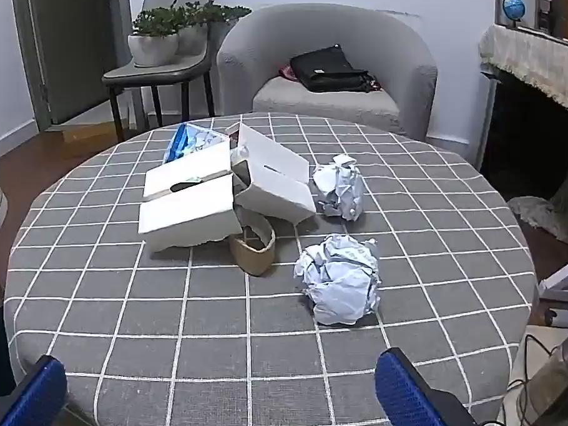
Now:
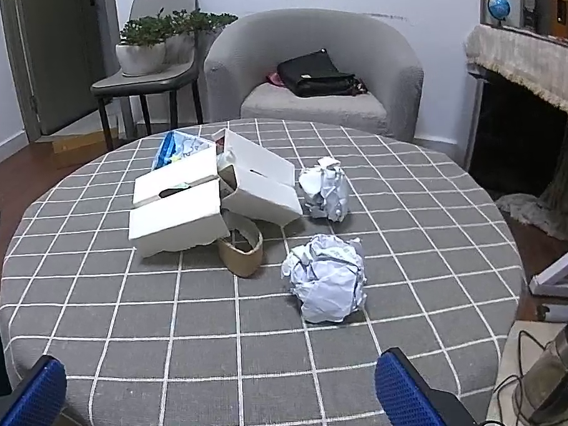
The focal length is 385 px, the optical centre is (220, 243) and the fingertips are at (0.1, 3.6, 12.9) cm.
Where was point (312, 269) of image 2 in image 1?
[326, 270]
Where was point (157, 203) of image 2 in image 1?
[168, 197]
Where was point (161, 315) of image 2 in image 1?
[170, 312]
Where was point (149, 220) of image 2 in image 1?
[160, 214]
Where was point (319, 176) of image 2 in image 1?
[334, 174]
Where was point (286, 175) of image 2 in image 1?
[300, 172]
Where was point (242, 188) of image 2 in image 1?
[256, 185]
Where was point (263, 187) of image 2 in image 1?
[277, 184]
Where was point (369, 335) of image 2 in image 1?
[381, 339]
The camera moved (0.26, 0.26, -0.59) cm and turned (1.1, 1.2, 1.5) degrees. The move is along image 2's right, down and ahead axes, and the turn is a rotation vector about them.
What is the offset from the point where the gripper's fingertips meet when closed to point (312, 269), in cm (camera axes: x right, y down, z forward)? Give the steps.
Match in image 1: (326, 270)
Lens distortion: small
With the camera's turn undone = (326, 270) rotated by (-1.1, -1.2, -1.5) degrees = (318, 275)
Shift in x = 318 - 312 = 6 px, too small to triangulate
Depth by eye ≈ 22.1 cm
Right of the camera ≈ 5.5 cm
Down from the camera ≈ 1.5 cm
Offset = (right, down, depth) - fingertips = (5.5, 1.5, 22.1) - (0.1, 3.6, 12.9) = (5.4, -2.1, 9.2) cm
Between the fingers? no
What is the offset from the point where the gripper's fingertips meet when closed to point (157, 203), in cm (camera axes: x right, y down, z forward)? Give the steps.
Match in image 1: (168, 197)
Lens distortion: small
With the camera's turn undone = (168, 197) rotated by (-1.1, -1.2, -1.5) degrees = (159, 206)
Shift in y = 206 - 203 = 3 px, too small to triangulate
Depth by eye ≈ 28.2 cm
Right of the camera = (x - centre x) × depth / focal length = (157 - 220) × 28.2 / 385 = -4.6 cm
Down from the camera = (y - centre y) × depth / focal length = (203 - 243) × 28.2 / 385 = -2.9 cm
Offset = (right, down, depth) - fingertips = (-4.6, -2.9, 28.2) - (0.1, 3.6, 12.9) = (-4.7, -6.5, 15.3) cm
Between the fingers? no
